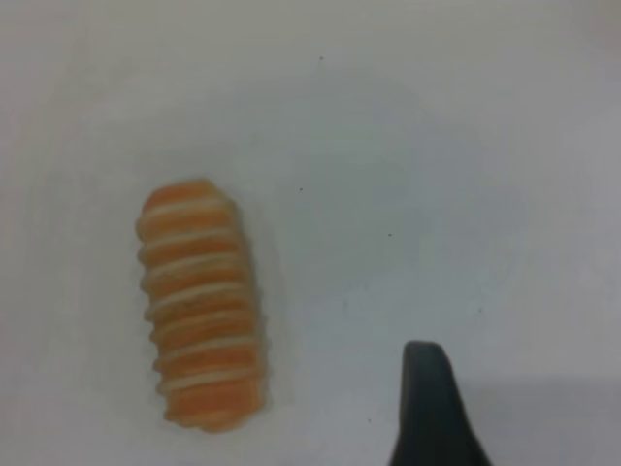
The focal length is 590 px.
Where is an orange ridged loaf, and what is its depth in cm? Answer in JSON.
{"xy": [203, 306], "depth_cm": 32.2}
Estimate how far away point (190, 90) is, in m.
0.422
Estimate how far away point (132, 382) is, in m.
0.358
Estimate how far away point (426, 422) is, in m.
0.094
